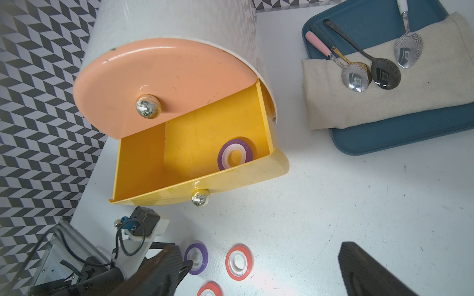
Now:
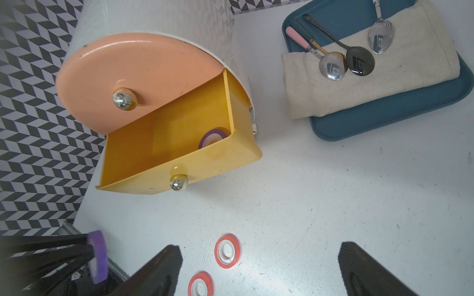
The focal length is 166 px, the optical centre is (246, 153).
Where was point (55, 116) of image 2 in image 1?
[55, 109]
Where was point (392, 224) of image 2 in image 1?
[415, 245]
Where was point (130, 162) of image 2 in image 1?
[143, 168]
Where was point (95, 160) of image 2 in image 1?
[95, 156]
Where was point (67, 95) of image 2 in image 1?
[85, 98]
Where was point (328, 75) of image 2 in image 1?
[350, 86]
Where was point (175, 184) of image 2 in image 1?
[198, 200]
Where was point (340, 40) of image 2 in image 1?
[364, 50]
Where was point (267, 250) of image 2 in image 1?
[282, 264]
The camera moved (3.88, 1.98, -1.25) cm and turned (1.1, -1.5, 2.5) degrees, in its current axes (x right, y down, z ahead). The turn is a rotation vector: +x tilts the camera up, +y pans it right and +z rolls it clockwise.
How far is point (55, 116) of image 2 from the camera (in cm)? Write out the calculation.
Match in image 1: (55, 109)
Lens distortion: small
Without the rotation = (55, 109) rotated by (-1.1, 1.5, -2.5) degrees = (64, 122)
Parallax in x = 64 - 55 = 9 px, too small to triangulate
Estimated depth: about 50.2 cm
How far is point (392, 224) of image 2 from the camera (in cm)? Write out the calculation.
Match in image 1: (415, 245)
Lens distortion: small, but non-square pixels can throw off triangulation
Estimated depth: about 23.0 cm
